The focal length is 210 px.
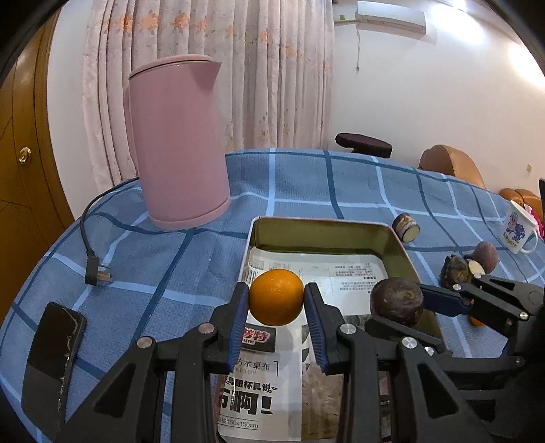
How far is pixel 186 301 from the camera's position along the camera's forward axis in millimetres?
175

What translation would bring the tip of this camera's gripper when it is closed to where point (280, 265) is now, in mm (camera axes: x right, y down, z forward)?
(7, -3, 87)

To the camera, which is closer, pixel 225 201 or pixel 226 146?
pixel 225 201

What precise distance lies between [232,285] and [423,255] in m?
0.249

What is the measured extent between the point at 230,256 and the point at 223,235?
37 millimetres

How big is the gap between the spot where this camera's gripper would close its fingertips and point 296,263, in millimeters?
93

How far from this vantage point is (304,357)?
0.454ft

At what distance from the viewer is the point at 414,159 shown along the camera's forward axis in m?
2.032

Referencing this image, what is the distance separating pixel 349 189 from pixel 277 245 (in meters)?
0.198

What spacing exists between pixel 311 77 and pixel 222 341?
224.5 centimetres

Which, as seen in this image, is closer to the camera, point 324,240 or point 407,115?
point 324,240

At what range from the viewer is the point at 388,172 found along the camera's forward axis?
36.0cm

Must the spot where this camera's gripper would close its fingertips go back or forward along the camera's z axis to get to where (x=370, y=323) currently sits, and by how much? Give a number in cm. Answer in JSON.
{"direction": "back", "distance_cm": 2.1}

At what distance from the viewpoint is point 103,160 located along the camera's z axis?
0.540m

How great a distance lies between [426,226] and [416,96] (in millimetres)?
2486

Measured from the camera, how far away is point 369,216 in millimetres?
307

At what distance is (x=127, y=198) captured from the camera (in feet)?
0.988

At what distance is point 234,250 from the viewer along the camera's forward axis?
23.5 centimetres

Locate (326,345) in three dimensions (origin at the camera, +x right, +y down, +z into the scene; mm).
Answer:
(20, 42, 71)

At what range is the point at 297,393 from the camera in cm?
11.5

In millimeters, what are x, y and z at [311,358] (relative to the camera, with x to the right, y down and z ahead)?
(28, 93, 138)

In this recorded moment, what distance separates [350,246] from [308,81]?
6.745 feet

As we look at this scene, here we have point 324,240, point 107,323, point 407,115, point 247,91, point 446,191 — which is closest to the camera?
point 107,323

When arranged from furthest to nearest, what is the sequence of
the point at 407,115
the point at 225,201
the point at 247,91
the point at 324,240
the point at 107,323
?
the point at 407,115 → the point at 247,91 → the point at 225,201 → the point at 324,240 → the point at 107,323

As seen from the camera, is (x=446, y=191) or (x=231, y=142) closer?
(x=446, y=191)

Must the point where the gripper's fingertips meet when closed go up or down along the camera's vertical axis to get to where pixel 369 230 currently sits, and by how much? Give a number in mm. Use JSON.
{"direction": "up", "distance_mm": 40}

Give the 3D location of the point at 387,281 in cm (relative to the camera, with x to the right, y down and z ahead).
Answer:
(7.6, 3.2, 12.4)
